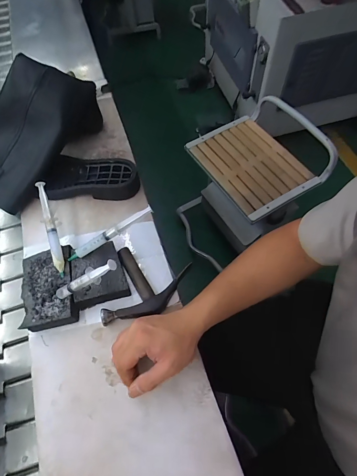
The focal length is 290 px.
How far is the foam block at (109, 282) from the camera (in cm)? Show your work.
Opposite edges: (107, 242), (123, 297)
Physical size ≈ 9.8 cm
Apparent size = √((123 - 107)² + (297 - 242)²) = 57 px
Distance from the camera = focal length · physical size / apparent size = 290 · 9.8 / 57 = 49.9 cm
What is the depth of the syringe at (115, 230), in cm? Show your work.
Opposite edges: (68, 260), (151, 207)
Physical size ≈ 16.3 cm
Apparent size = √((151 - 68)² + (260 - 207)²) = 98 px
Distance from the camera = focal length · physical size / apparent size = 290 · 16.3 / 98 = 48.2 cm
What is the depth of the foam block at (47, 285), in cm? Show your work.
Opposite edges: (48, 250), (48, 329)
Physical size ≈ 13.2 cm
Apparent size = 329 - 250 = 79 px
Distance from the camera = focal length · physical size / apparent size = 290 · 13.2 / 79 = 48.5 cm
